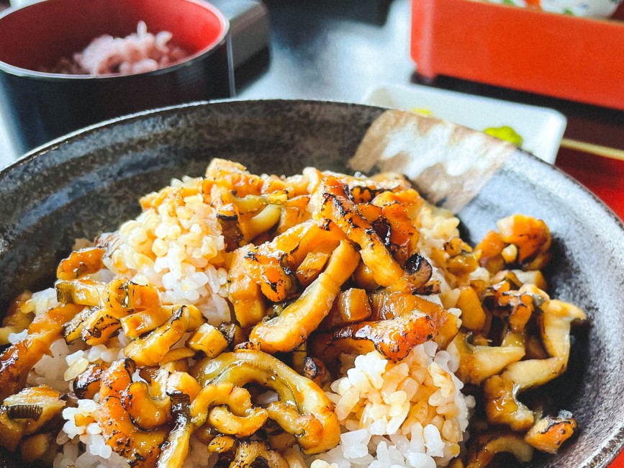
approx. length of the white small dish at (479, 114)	8.5 cm
